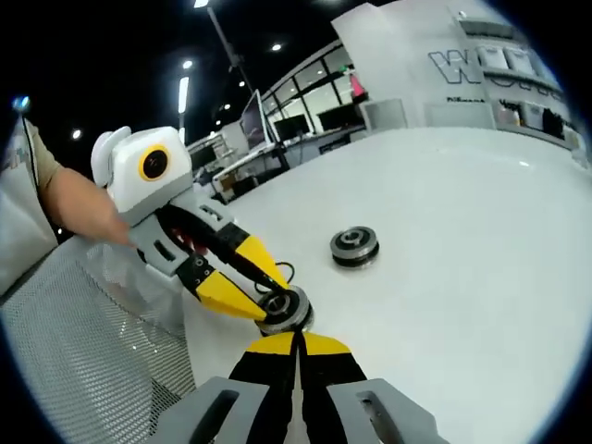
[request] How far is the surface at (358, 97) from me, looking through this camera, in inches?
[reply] Estimated at 76.1in.
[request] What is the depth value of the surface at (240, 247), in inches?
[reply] That's 5.6in.
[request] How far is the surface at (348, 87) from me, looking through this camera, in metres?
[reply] The surface at (348, 87) sits about 2.529m away.
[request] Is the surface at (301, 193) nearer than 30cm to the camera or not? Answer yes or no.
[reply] no
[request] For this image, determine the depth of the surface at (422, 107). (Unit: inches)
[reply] That's 62.1in.
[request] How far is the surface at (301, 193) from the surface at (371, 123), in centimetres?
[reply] About 158.6cm.
